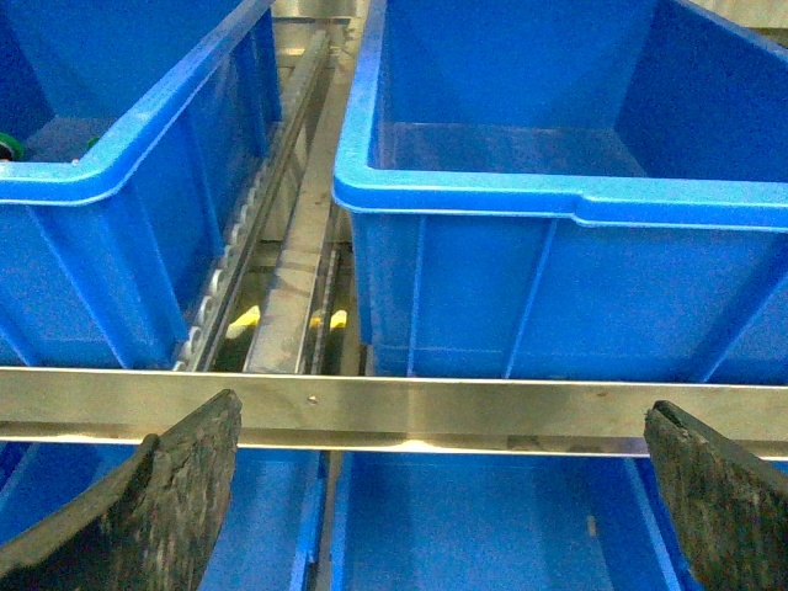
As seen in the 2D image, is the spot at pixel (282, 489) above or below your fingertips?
below
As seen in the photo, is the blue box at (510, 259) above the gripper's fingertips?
yes
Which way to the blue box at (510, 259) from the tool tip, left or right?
right
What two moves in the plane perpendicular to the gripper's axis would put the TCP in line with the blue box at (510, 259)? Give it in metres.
right 0.051 m, down 0.037 m
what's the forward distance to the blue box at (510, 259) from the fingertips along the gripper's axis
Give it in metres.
0.150 m
